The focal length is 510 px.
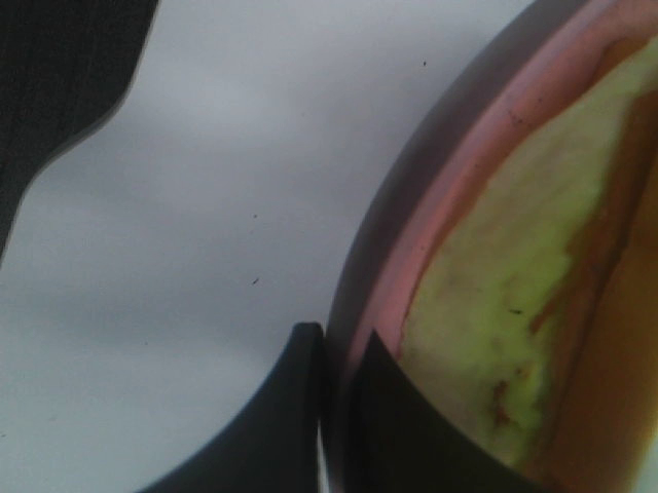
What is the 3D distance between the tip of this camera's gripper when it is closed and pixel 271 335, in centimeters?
17.3

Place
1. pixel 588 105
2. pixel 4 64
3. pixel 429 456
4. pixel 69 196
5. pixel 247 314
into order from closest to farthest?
pixel 429 456, pixel 588 105, pixel 4 64, pixel 69 196, pixel 247 314

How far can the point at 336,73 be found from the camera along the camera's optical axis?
0.773 ft

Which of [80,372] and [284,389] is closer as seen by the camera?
[284,389]

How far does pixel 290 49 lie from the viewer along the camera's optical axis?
22.5 cm

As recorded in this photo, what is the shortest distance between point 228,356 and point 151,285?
0.206 feet

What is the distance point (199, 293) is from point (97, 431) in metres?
0.097

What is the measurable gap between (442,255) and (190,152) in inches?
5.76

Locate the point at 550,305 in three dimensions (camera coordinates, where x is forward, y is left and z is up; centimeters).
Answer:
(12.7, -5.4, -1.9)

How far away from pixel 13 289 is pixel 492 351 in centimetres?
21.0

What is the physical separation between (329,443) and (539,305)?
0.208ft

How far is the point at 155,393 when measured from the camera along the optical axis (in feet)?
0.918

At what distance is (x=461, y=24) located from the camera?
244 mm

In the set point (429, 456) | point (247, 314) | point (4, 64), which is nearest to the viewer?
point (429, 456)

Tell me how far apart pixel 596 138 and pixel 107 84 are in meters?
0.180

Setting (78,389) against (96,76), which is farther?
(78,389)

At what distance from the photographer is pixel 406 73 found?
0.246 metres

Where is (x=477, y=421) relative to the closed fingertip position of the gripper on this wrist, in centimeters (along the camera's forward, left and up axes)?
(1.4, -3.8, -1.9)

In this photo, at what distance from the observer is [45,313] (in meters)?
0.242

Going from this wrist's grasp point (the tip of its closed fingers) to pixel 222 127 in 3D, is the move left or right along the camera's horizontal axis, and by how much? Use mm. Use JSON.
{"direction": "left", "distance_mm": 48}

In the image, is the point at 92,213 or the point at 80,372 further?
the point at 80,372

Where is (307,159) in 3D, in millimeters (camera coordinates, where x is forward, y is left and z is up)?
(250, 10, 33)

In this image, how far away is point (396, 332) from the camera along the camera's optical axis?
0.423 ft

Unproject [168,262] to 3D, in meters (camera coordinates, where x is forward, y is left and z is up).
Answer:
(0.250, 0.078, -0.017)

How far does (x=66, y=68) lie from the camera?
0.202 m

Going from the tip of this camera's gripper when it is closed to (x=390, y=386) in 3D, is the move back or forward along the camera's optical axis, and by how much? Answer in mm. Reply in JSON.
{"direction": "back", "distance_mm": 33}

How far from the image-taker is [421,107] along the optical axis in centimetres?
25.6
